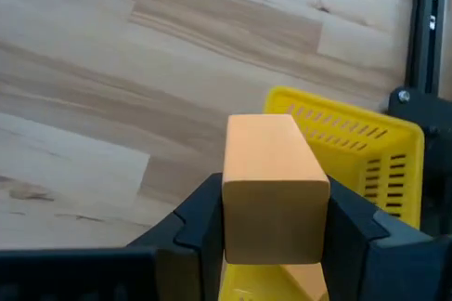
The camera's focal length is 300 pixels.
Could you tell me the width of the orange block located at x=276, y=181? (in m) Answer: Something like 0.030 m.
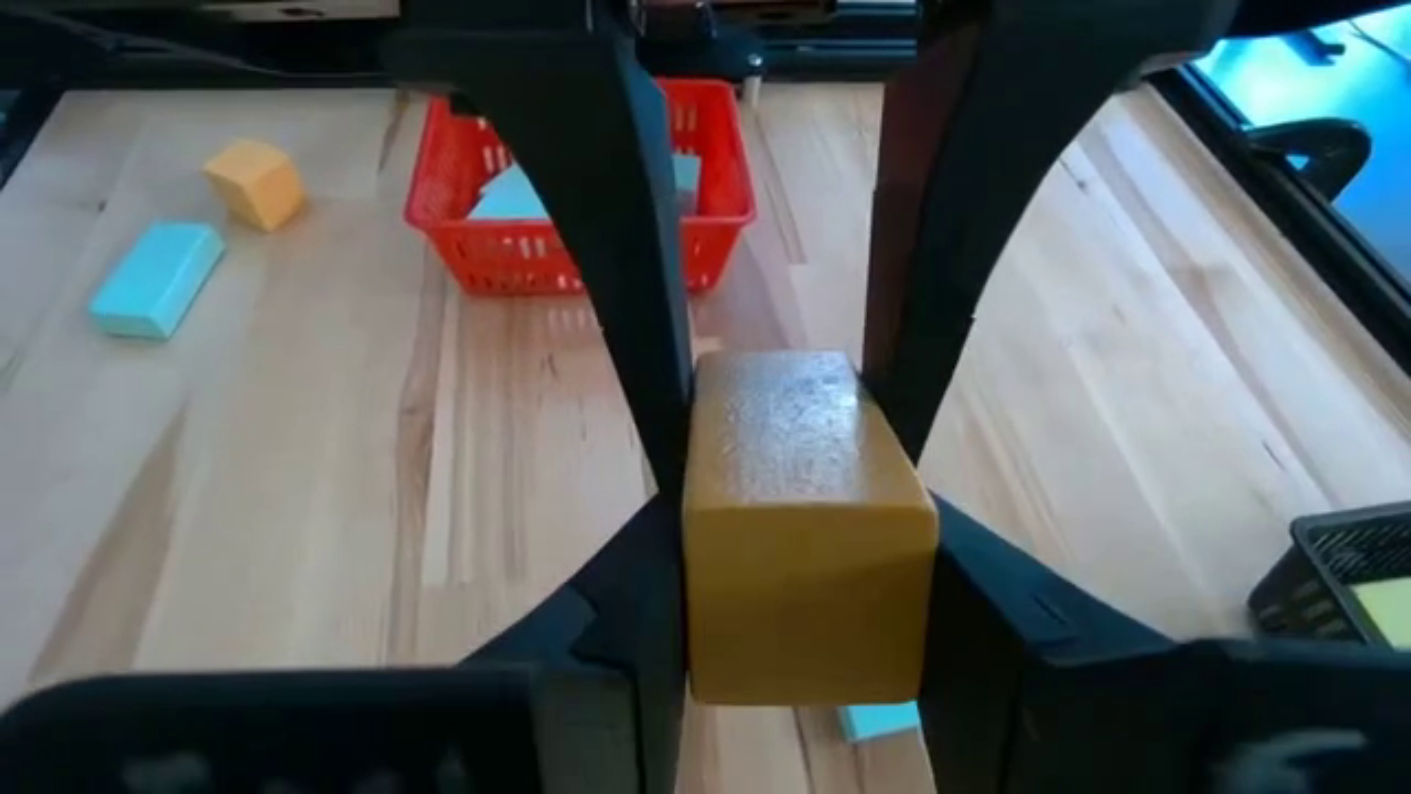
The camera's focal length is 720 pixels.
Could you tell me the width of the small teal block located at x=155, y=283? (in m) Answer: Something like 0.038 m.
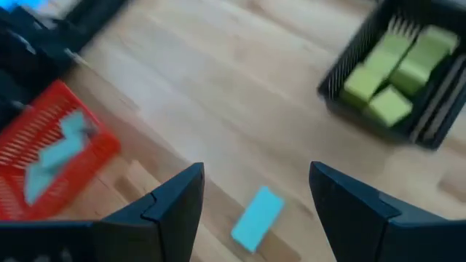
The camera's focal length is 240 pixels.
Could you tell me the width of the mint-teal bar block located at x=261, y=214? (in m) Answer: Something like 0.030 m.
